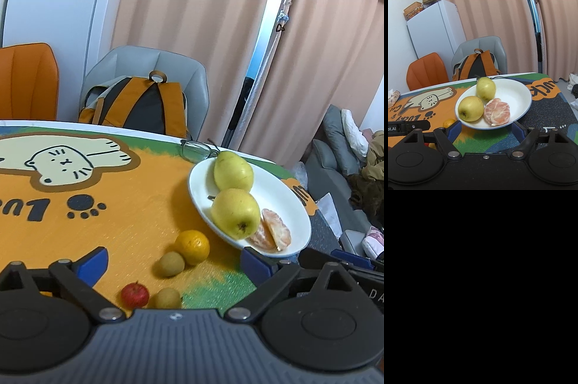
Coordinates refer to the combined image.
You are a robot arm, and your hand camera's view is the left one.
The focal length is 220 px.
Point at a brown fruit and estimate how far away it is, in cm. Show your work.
Pixel: (172, 264)
Edges: (160, 269), (183, 258)
Size in pixels = √((183 − 160)² + (269 − 258)²) = 25 px
Real size ≈ 2.7 cm
Distance from the camera = focal length × real size / size in pixels = 220 × 2.7 / 25 = 23.8 cm
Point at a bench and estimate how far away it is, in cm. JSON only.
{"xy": [133, 189], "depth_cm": 32.0}
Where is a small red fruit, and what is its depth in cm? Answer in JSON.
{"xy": [135, 294], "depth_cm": 18.4}
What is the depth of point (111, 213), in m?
0.275
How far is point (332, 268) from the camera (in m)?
0.078
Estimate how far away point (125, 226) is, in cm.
26.7
